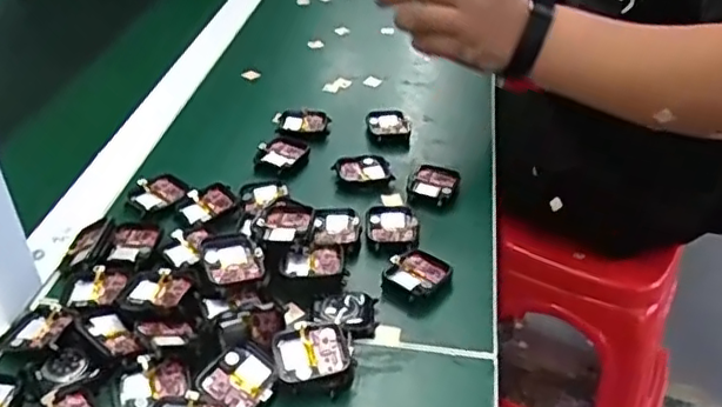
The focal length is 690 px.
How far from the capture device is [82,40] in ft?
5.37

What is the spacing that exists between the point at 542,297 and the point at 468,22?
549 mm

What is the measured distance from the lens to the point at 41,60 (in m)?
1.68

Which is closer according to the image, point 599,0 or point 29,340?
point 29,340

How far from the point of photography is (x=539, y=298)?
1.00m

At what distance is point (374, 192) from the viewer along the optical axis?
0.56 meters

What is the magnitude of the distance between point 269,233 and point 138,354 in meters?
0.12

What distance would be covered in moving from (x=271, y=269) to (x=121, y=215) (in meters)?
0.13

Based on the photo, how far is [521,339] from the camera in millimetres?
1439

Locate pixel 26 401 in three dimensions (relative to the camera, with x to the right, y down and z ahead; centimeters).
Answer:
(-18.4, 10.9, 38.3)

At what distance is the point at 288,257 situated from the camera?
47.0 centimetres

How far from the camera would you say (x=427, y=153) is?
0.62 m

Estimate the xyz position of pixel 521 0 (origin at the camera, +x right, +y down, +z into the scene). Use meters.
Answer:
(0.135, -0.171, 0.586)

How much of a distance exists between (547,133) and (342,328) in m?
0.66

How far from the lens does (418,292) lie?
458mm

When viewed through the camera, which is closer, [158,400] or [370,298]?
[158,400]

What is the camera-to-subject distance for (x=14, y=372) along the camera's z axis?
39.9 centimetres

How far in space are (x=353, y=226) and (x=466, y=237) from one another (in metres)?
0.08

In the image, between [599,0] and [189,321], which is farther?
[599,0]

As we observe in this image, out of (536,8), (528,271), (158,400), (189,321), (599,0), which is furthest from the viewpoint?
(528,271)

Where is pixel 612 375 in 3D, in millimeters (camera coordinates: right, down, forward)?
(374, 257, 1035)

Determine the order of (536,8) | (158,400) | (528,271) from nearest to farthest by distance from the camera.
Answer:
(158,400) → (536,8) → (528,271)

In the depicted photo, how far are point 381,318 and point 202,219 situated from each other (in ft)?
0.52
